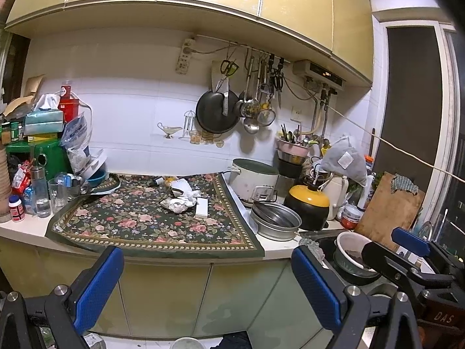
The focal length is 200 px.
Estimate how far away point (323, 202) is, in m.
0.874
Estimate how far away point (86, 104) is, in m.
0.857
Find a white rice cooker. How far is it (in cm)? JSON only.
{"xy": [254, 181], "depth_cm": 93.9}
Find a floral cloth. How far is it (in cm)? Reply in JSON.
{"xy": [154, 218], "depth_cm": 76.8}
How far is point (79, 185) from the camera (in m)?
0.769
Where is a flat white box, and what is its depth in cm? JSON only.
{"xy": [202, 206], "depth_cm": 90.2}
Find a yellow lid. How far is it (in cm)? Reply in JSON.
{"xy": [310, 195], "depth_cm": 89.7}
